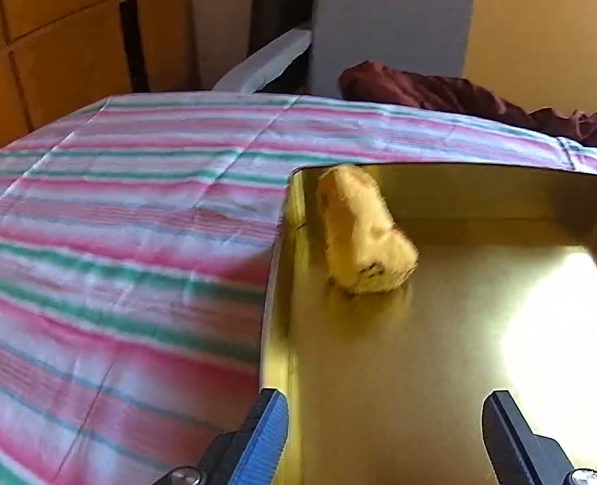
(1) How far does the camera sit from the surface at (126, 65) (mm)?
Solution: Approximately 1008 mm.
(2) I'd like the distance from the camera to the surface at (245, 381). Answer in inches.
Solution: The camera is 9.0 in from the surface at (245, 381).
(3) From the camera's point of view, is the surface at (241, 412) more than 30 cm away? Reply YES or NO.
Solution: NO
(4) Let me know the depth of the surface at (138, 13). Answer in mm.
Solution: That's 959 mm.
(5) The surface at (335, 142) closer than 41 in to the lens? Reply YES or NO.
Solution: YES
